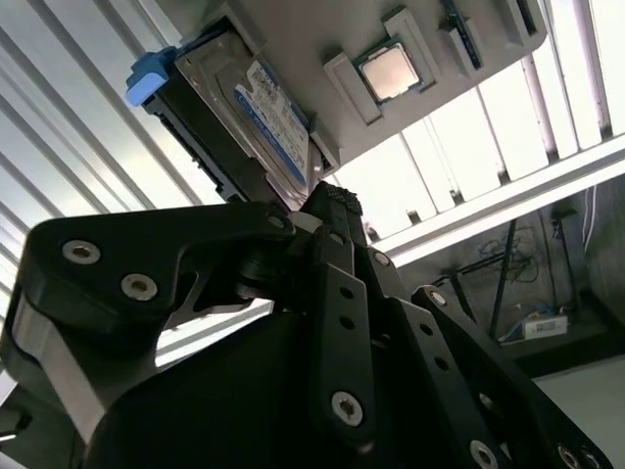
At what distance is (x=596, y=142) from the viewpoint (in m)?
0.32

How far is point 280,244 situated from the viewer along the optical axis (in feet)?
0.36

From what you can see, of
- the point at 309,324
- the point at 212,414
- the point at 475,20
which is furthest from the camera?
the point at 475,20

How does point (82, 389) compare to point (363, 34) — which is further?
point (363, 34)

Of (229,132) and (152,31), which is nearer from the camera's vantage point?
(229,132)

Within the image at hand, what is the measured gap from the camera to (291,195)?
18.6 cm

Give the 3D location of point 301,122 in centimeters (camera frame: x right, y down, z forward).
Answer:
(-0.7, -7.7, 27.9)

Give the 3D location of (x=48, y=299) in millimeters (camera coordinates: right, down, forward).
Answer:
(-45, 11, 68)

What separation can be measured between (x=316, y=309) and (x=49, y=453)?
2.37 metres

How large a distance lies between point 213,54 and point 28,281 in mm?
150

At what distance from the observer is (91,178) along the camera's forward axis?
1.131 ft

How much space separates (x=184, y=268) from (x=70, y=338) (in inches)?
1.10

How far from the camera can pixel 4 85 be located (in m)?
0.30

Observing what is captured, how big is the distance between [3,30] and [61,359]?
0.32 meters

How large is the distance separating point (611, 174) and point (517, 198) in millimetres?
74

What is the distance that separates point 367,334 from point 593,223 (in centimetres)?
151.7

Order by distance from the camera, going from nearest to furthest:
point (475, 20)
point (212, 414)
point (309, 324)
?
point (212, 414)
point (309, 324)
point (475, 20)

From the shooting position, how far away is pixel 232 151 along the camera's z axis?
0.17m

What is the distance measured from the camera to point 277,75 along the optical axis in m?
0.29

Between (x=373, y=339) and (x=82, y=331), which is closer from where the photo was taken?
(x=82, y=331)

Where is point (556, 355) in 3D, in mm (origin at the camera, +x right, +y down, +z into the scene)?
(958, 474, 1594)

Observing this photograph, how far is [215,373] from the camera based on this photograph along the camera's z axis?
67 mm

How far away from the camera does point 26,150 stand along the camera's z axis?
33.1cm
